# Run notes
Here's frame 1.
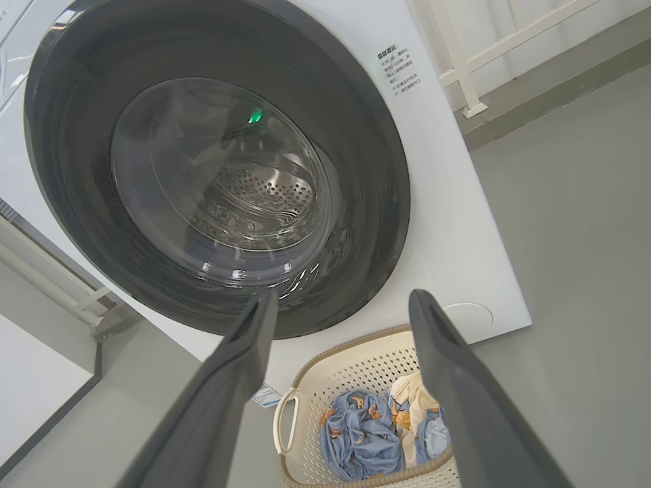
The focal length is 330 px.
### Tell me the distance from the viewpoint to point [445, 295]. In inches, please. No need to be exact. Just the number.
20

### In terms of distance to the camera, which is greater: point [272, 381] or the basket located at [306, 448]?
point [272, 381]

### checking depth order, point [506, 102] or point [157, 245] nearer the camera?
point [157, 245]

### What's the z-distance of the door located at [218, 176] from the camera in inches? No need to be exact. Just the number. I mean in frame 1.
18

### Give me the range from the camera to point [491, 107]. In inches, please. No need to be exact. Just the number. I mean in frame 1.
42

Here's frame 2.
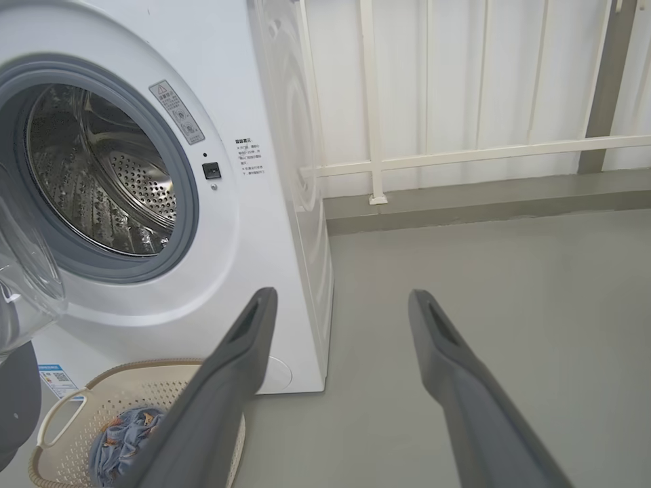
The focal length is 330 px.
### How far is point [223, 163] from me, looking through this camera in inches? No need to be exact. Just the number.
17

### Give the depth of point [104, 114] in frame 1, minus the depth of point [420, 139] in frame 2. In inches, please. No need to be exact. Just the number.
-32

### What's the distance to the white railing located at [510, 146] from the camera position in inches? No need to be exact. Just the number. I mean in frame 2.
45

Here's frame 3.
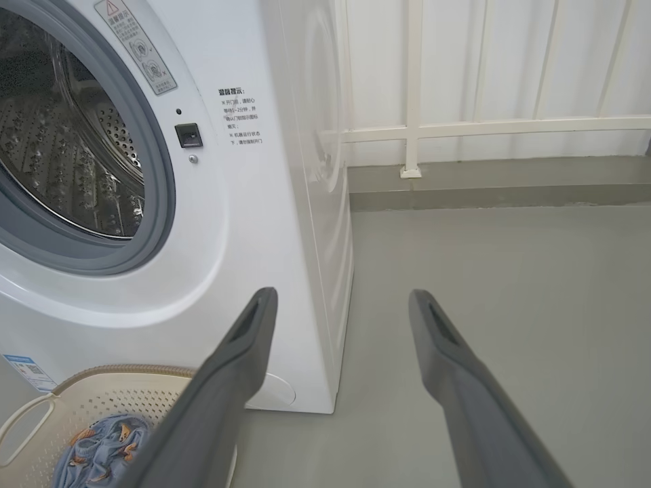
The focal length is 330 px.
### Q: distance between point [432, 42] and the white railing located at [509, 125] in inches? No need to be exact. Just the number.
13

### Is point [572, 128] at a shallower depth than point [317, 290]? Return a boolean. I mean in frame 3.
false

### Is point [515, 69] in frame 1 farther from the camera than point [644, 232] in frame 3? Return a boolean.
true

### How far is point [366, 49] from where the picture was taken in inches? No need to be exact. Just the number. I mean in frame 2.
40

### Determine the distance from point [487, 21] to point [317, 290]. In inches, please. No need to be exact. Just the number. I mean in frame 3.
35

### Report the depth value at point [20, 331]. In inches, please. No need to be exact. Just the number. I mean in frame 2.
13

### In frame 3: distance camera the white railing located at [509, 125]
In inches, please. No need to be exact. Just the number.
38

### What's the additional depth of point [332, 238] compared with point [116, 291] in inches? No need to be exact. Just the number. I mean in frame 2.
27

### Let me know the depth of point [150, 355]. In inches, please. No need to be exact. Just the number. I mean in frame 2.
24

